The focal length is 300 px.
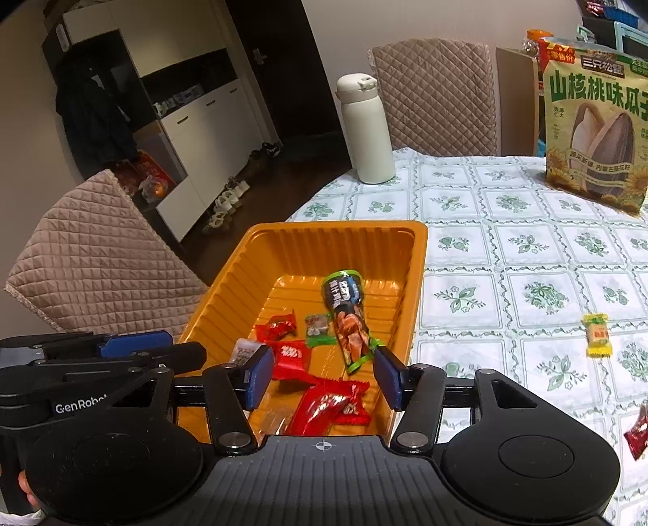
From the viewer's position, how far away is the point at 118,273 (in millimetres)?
677

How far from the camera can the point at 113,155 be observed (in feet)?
4.891

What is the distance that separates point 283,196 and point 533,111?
5.812ft

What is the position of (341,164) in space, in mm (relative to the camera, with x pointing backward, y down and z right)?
(-2233, -893, 140)

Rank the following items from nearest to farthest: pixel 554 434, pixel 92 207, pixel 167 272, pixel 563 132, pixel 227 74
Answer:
pixel 554 434 → pixel 563 132 → pixel 92 207 → pixel 167 272 → pixel 227 74

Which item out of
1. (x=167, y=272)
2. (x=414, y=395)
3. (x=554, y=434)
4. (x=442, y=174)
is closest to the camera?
(x=554, y=434)

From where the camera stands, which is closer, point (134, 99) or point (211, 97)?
point (134, 99)

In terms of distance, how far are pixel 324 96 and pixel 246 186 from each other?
1.138 m

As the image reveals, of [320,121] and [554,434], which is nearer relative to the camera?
[554,434]

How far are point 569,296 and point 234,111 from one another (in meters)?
2.831

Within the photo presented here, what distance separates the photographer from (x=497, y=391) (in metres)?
0.075

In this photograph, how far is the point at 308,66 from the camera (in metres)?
2.272

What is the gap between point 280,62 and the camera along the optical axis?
2.329 m

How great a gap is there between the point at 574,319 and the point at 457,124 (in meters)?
0.929

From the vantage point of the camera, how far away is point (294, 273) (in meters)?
0.378

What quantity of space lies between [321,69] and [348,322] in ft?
9.121

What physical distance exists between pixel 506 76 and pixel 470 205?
0.855 metres

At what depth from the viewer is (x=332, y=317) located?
1.018ft

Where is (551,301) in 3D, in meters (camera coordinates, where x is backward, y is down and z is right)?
(-0.250, 0.023, 0.238)

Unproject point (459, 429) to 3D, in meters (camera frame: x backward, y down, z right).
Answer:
(-0.205, 0.120, 0.109)

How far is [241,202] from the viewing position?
228.6 centimetres

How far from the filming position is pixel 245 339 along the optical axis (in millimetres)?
310

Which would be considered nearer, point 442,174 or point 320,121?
point 442,174
